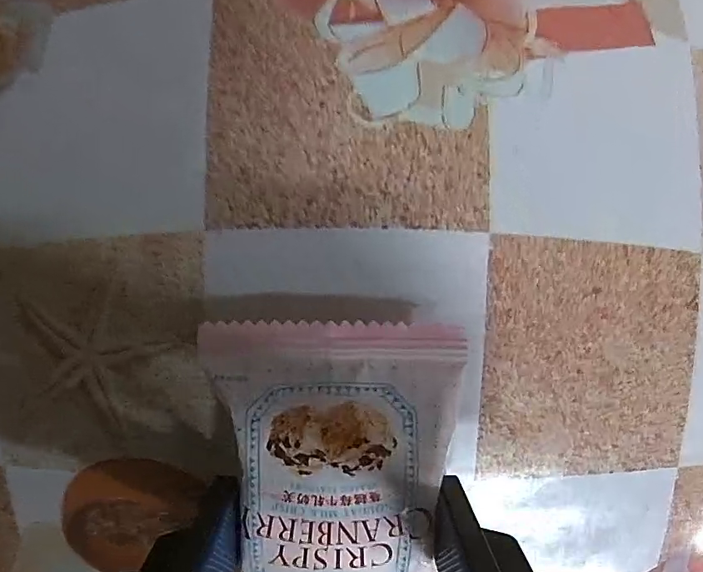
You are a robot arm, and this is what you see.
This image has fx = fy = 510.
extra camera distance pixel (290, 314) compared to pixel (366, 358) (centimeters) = 2.4
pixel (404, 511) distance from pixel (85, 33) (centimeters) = 15.3
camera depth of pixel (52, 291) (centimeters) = 12.5
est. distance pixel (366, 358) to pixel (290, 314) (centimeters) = 3.1
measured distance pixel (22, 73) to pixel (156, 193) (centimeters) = 6.2
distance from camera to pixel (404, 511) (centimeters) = 10.8
